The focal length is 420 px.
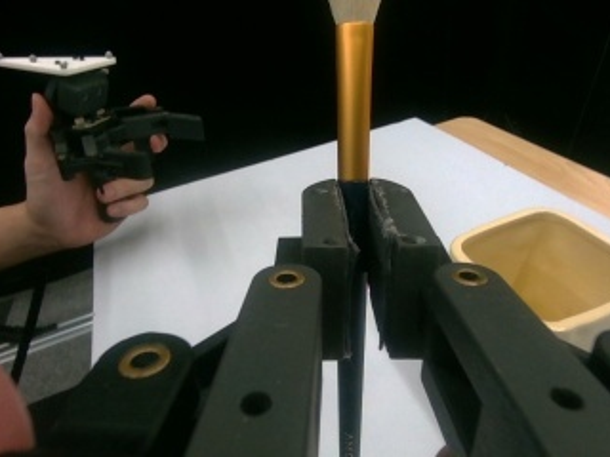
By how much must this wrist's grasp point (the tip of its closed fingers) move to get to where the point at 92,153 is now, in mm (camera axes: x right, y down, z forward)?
(-194, -70, 247)

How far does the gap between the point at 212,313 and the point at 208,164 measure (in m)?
1.020

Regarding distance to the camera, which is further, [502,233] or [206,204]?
[206,204]

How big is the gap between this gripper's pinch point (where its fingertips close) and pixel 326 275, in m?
0.035

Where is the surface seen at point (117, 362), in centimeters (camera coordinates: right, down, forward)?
(-2.6, 1.8, 5.8)

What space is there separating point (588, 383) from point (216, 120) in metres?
1.307

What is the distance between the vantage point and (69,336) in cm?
135.6

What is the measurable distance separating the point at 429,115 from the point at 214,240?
50.05 inches

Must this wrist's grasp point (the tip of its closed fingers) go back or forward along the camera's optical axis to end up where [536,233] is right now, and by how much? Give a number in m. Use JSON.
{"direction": "forward", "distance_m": 0.149}

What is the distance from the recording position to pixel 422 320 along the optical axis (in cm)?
7.8

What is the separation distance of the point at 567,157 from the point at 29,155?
1.648m

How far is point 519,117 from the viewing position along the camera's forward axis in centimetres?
155.9

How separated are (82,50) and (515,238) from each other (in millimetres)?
1152

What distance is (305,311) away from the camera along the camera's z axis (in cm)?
6.4

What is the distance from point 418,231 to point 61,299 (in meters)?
1.702

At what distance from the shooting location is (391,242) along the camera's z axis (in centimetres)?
7.9

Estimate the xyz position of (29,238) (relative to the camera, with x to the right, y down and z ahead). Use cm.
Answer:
(-27.9, 1.1, 43.1)

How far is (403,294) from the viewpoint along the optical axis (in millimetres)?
78

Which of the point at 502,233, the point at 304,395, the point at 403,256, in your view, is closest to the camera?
the point at 304,395

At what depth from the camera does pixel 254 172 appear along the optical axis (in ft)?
1.933

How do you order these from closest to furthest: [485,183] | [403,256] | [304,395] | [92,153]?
[304,395] < [403,256] < [92,153] < [485,183]

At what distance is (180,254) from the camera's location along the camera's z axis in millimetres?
457

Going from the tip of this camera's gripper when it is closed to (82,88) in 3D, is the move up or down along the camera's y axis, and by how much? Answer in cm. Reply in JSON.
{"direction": "up", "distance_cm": 13.2}

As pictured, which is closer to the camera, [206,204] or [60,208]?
[60,208]

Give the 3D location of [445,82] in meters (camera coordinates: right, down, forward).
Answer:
(0.505, -0.525, 1.465)

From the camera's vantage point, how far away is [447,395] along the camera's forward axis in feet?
0.223

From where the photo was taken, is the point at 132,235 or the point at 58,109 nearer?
the point at 58,109
